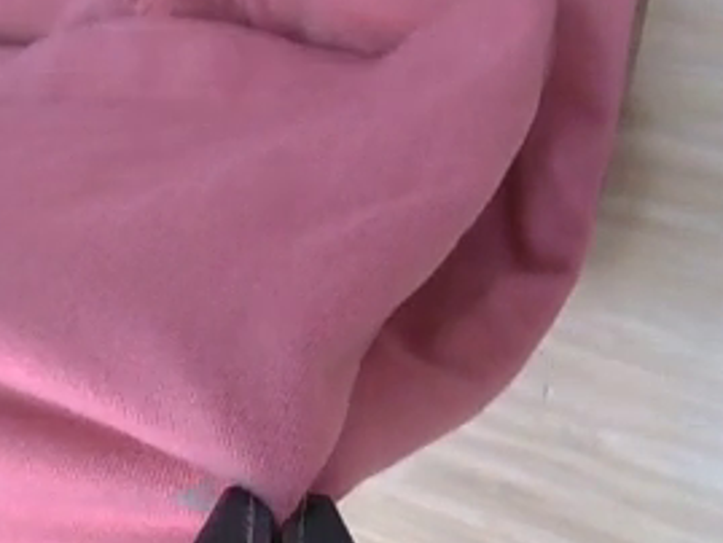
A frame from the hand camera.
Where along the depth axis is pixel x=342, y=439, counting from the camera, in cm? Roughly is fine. 16 centimeters
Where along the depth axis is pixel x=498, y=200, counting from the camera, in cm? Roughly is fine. 25 centimeters
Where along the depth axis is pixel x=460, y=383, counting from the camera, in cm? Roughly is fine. 21 centimeters
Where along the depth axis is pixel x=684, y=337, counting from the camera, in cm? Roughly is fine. 26 centimeters
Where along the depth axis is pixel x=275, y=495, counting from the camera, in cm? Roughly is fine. 13 centimeters
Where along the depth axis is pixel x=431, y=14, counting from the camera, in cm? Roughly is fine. 26 centimeters
